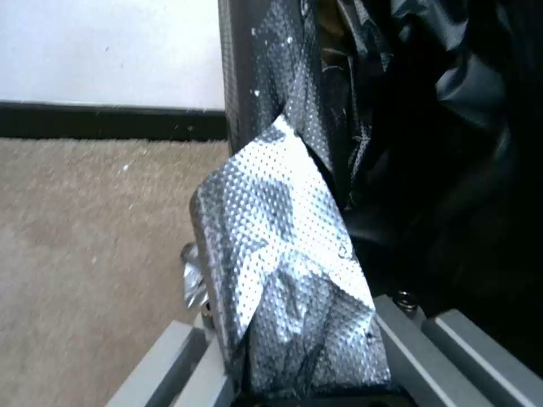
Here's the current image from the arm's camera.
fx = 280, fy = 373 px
Operator: Checking: how far is the surface at (121, 351) from the surface at (101, 341) (millimetres)? Roughly is fine.
Robot: About 28 mm.
Operator: Checking: how far is the surface at (124, 120) from the surface at (105, 152) (millimetres)? Roughly is fine.
Robot: About 53 mm.
Operator: Checking: how far is the surface at (90, 258) from the surface at (128, 337) (millimetres)? Roughly is fine.
Robot: About 107 mm.
Operator: Which has the larger depth value, the surface at (121, 351) or the surface at (124, 120)?
Robot: The surface at (124, 120).
Operator: Estimate how far from the lens the surface at (90, 258) is. In millimetres, please. Roughly is fine.
Robot: About 393 mm.
Operator: Has the surface at (101, 341) got more than 200 mm of space between it and the camera? True or false?
Robot: True.
Operator: Which one's nearer, the surface at (128, 337) or the surface at (105, 152)?
Robot: The surface at (128, 337).
Operator: How far into the scene is the surface at (26, 362), counting from the camera (millimetres)? Roughly is fine.
Robot: About 328 mm.
